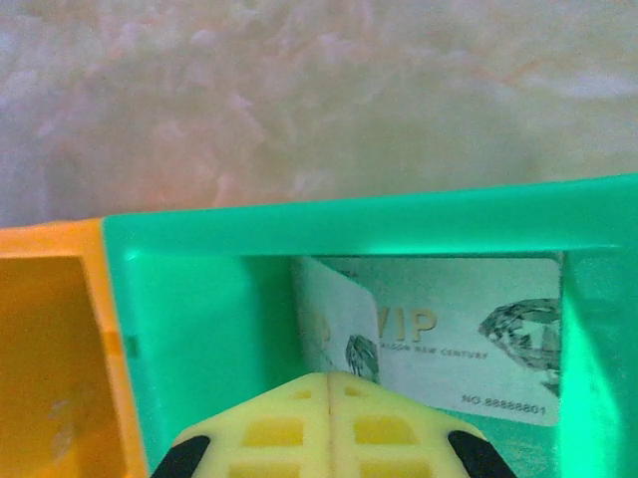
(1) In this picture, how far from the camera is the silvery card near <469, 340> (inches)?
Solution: 4.9 in.
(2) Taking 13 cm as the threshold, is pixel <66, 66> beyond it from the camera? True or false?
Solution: True.
